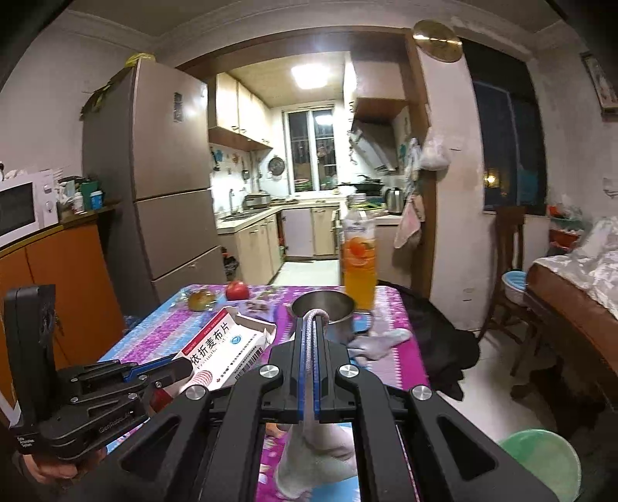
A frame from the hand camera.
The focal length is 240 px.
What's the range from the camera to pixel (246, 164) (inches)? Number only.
125
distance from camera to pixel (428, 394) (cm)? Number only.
6
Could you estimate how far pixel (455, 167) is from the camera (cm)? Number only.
114
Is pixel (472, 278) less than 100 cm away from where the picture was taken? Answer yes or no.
no
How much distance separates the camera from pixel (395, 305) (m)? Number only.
0.64
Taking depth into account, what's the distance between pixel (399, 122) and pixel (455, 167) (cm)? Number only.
84
